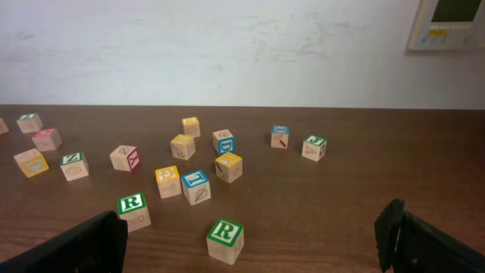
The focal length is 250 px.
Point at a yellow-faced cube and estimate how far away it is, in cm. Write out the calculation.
Pixel: (228, 161)
Edges: (228, 152), (228, 182)
Apparent size = 182 - 152 = 30 px
Physical size ≈ 4.5 cm
Distance = focal length * physical size / apparent size = 250 * 4.5 / 30 = 37.5 cm
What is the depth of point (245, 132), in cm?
51.3
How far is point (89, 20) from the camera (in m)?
0.549
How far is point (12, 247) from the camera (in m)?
0.282
